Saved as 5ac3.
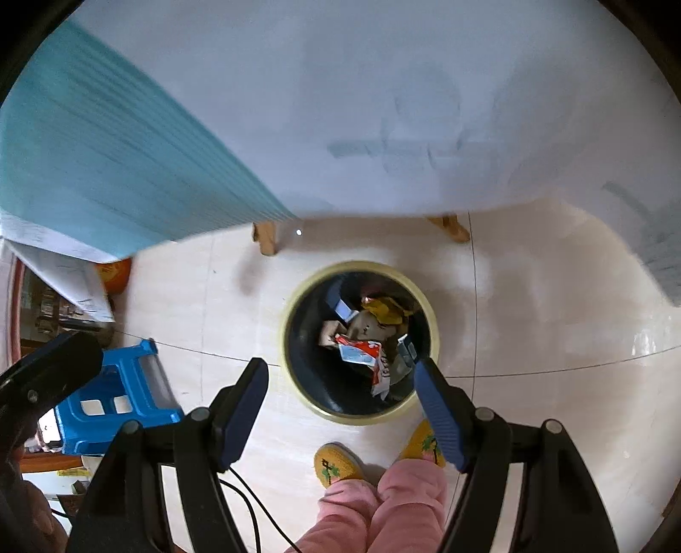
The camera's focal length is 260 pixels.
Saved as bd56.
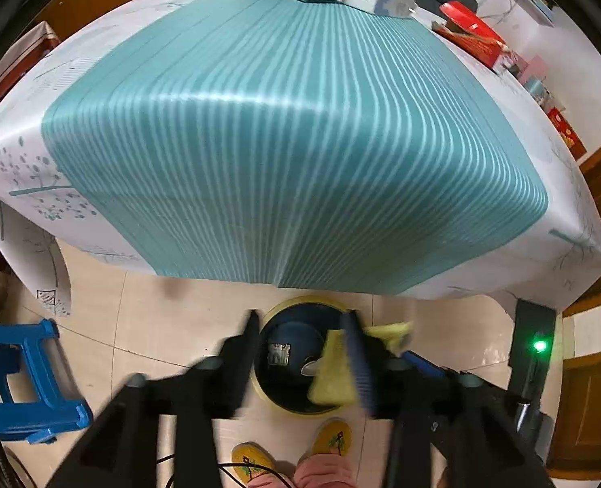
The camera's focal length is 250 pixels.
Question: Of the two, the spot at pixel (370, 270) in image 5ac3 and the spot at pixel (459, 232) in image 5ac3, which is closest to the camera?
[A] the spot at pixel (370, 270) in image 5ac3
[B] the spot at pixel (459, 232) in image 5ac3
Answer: A

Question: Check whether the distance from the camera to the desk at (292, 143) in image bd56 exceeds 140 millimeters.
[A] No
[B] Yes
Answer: A

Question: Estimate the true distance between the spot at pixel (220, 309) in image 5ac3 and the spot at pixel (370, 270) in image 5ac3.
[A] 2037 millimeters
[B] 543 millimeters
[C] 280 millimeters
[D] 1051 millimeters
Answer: B

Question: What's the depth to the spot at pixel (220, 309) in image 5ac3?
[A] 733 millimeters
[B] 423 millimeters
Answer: A

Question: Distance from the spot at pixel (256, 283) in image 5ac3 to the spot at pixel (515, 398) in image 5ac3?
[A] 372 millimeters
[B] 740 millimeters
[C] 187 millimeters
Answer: B

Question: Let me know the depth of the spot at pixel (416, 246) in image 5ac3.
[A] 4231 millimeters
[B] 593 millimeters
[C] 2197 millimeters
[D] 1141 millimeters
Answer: B

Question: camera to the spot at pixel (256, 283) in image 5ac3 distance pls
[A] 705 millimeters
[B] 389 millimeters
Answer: A

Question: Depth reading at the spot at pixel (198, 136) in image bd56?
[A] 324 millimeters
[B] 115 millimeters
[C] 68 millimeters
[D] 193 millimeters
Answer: C

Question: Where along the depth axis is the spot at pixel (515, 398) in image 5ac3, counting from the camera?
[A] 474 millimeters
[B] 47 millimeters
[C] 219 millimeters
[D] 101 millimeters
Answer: A

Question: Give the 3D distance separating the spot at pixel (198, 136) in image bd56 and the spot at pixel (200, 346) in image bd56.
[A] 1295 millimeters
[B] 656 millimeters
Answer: B

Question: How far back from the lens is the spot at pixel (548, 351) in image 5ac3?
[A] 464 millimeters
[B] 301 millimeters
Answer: A

